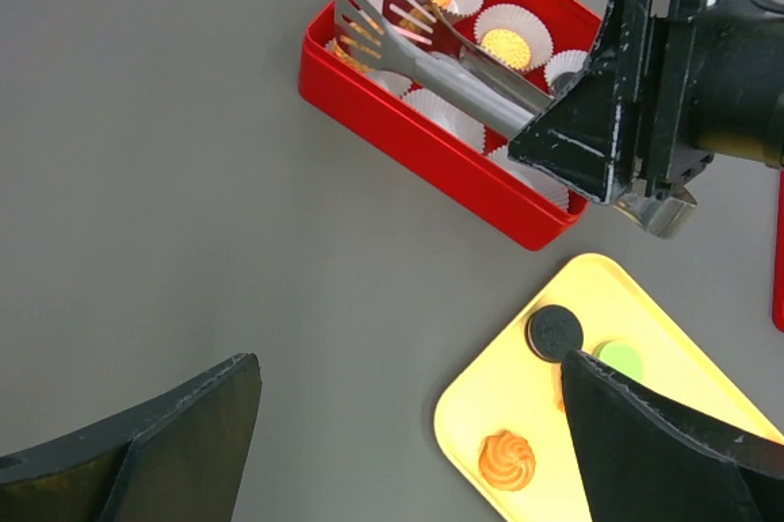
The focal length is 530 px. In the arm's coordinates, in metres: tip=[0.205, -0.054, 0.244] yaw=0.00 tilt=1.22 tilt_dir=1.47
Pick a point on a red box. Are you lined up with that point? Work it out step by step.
Red box: pixel (427, 134)
Where the gripper would land if lowered vertically: (325, 432)
Error right in the picture ≈ 0.056 m
Error up in the picture ≈ 0.209 m
Picture right, in the arm's axes = (cos(yaw), sin(yaw)) = (cos(0.00), sin(0.00)) = (1.000, 0.000)
Picture up, in the arm's axes = (-sin(yaw), cos(yaw)) = (0.000, 1.000)
Move = error right × picture right + error up × picture up = 0.056 × (1.000, 0.000) + 0.209 × (0.000, 1.000) = (0.056, 0.209) m
Goal = tip + move = (0.205, -0.054) + (0.056, 0.209) = (0.261, 0.155) m
Length of the move = √(0.056² + 0.209²) = 0.216 m
Lined up (within 0.02 m)? 0.216 ≥ 0.02, so no
